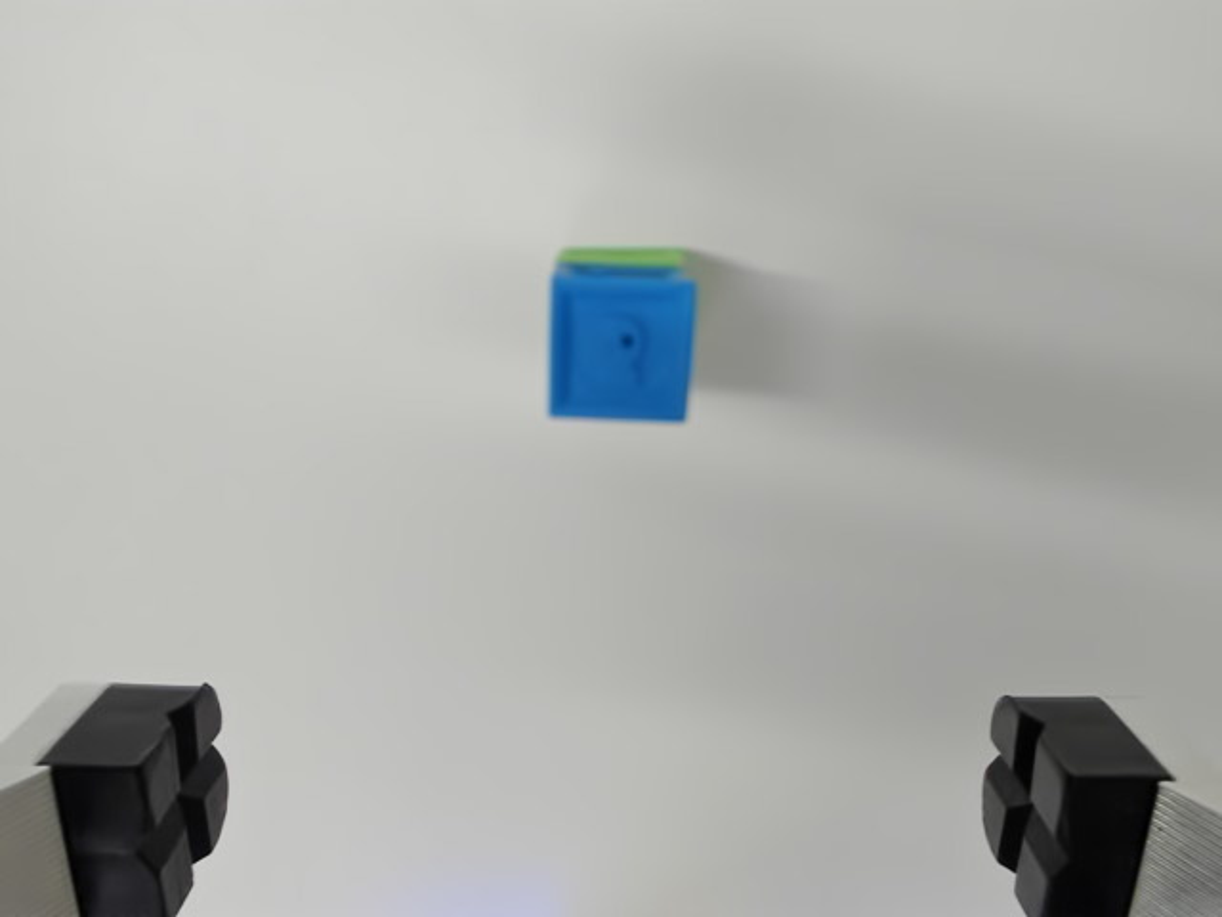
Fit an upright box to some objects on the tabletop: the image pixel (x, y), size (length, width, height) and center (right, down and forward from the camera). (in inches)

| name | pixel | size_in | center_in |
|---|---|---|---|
| blue and green box | [623, 319] | [2.3, 2.1, 4.2] | [0.2, -2.3, 16.1] |

